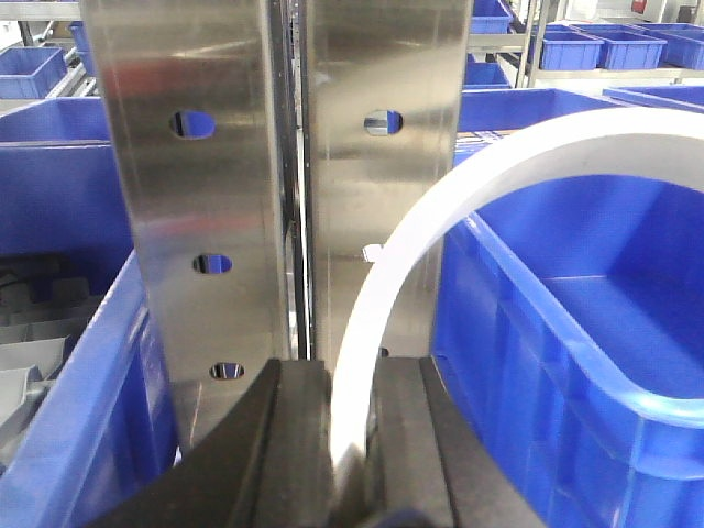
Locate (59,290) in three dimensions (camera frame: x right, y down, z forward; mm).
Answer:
(-285, 50, 559)

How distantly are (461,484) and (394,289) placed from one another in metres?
0.045

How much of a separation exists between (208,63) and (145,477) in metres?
0.202

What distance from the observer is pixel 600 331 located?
1.783 feet

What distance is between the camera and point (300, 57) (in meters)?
0.200

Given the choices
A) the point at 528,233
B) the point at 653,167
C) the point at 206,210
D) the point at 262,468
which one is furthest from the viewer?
the point at 528,233

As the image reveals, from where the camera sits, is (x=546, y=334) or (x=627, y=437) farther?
(x=546, y=334)

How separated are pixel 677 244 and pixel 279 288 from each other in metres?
0.580

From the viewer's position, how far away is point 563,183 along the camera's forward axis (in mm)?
601

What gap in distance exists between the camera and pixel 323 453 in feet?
0.273

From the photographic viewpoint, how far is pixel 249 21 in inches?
5.82

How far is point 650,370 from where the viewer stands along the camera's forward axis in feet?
1.604

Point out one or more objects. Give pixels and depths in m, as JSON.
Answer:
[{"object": "white PVC pipe", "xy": [440, 209], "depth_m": 0.117}, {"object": "empty blue bin", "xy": [528, 297], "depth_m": 0.282}]

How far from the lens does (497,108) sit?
103.1cm

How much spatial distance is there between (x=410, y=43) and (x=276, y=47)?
0.048 meters

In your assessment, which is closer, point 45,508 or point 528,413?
point 45,508

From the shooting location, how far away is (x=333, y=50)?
0.156 metres

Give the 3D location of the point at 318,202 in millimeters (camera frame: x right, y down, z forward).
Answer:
(-7, -13, 183)
